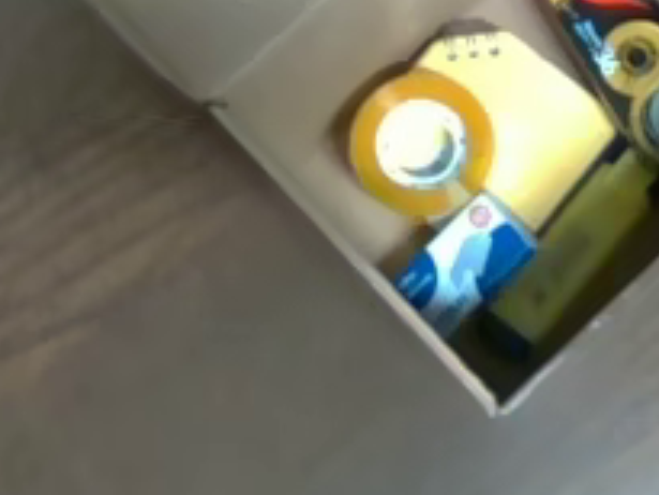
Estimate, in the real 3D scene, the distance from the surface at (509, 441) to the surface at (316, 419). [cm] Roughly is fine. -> I'd say 8 cm.
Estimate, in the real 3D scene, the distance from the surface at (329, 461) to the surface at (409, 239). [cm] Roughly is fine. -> I'd say 9 cm.
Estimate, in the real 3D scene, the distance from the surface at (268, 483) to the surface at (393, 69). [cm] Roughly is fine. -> I'd say 18 cm.
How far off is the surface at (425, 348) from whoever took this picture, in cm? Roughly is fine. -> 42 cm or so.
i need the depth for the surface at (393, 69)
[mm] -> Around 434 mm.
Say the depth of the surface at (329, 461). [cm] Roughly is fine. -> 42 cm.
